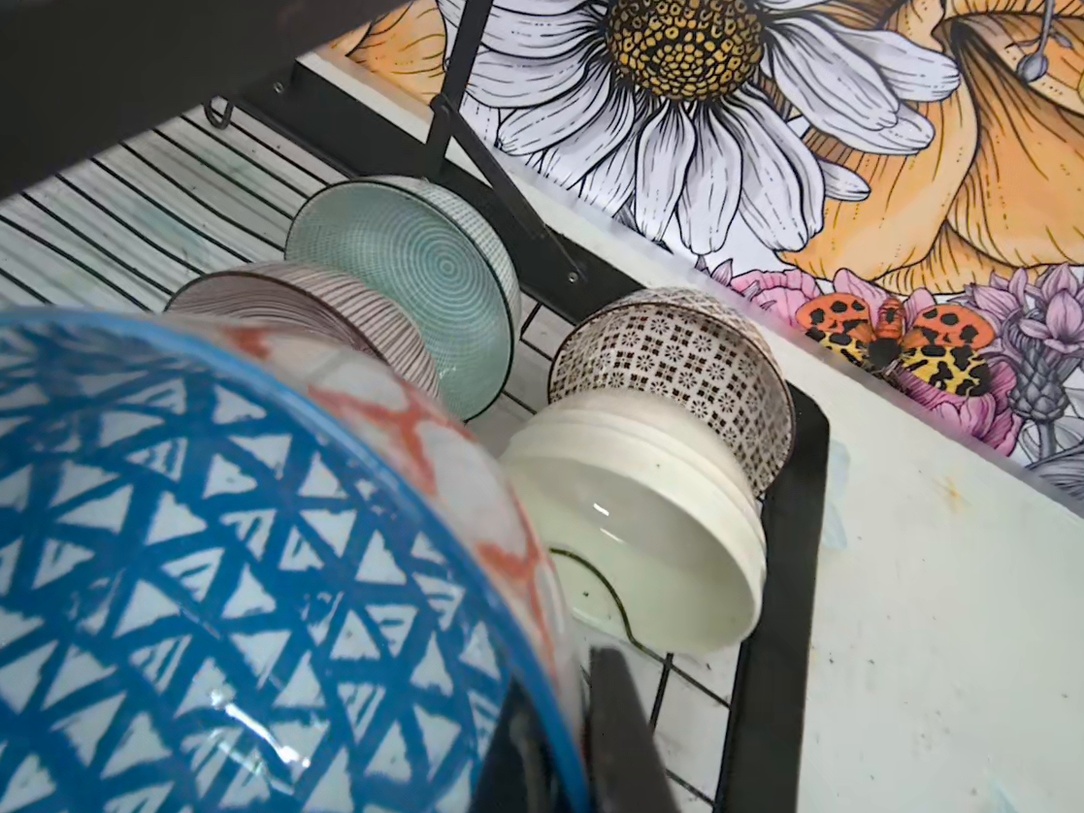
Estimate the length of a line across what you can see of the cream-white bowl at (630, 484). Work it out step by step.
Actual size: about 11.1 cm
Edges: (585, 392), (711, 650)
Apparent size = sqrt((711 - 585)^2 + (650 - 392)^2) = 287 px
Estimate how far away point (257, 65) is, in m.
0.08
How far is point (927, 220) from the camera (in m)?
0.45
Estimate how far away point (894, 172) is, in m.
0.44
